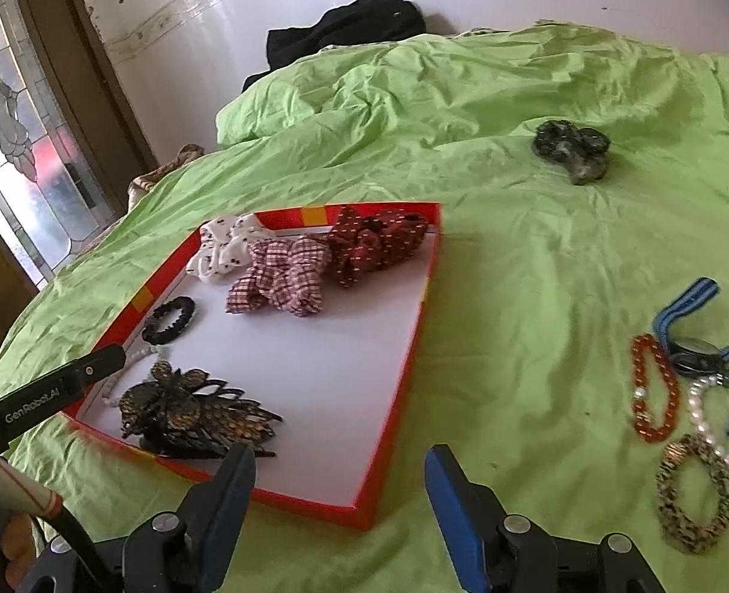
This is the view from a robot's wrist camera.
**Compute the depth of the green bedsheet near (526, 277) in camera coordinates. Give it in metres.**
0.253

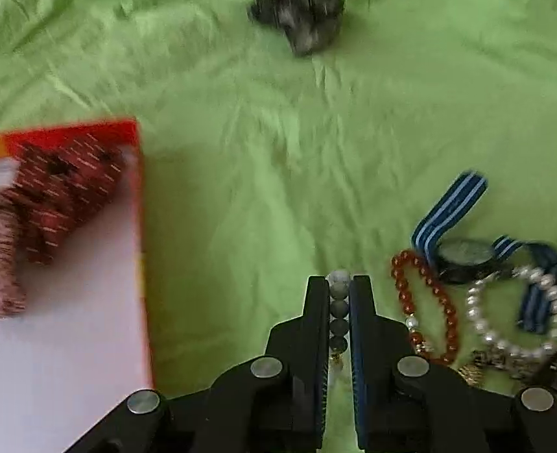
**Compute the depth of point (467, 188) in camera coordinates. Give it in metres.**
0.234

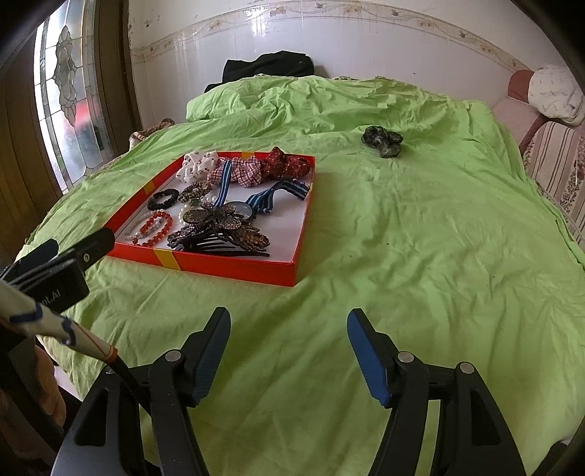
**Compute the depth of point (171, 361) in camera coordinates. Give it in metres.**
0.069

